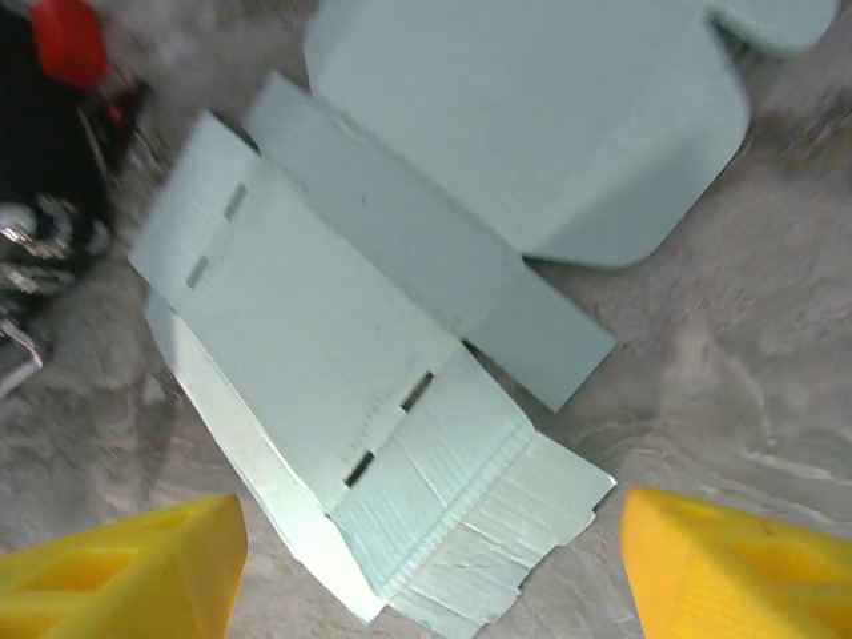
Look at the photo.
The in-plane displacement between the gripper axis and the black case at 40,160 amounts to 24 centimeters left and 2 centimeters up.
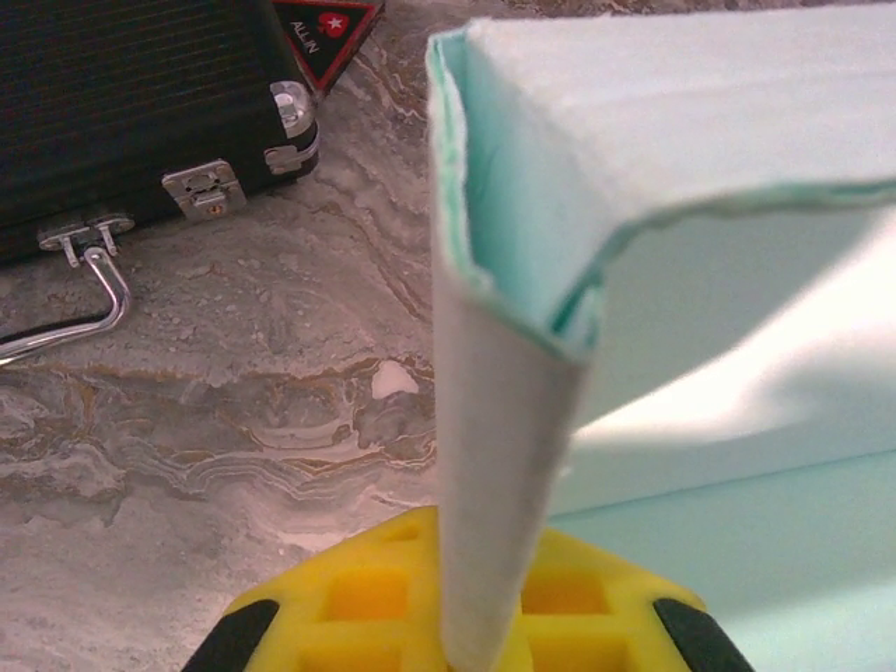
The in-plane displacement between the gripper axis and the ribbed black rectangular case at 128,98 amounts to 12 centimeters left and 6 centimeters up.
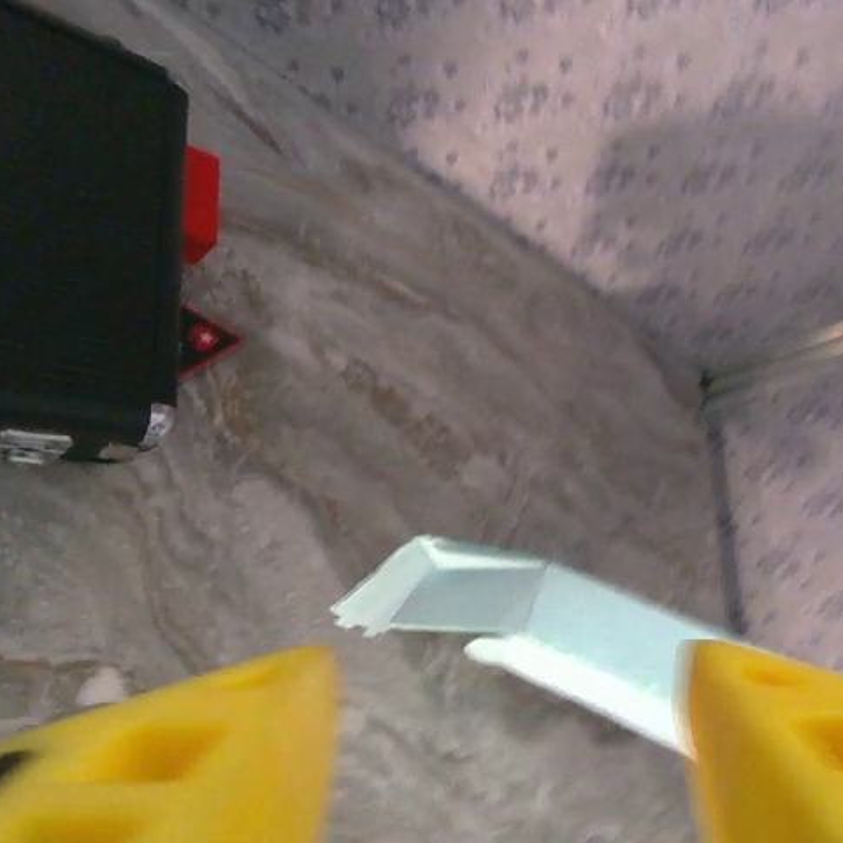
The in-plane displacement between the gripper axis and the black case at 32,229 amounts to 20 centimeters left and 2 centimeters up.
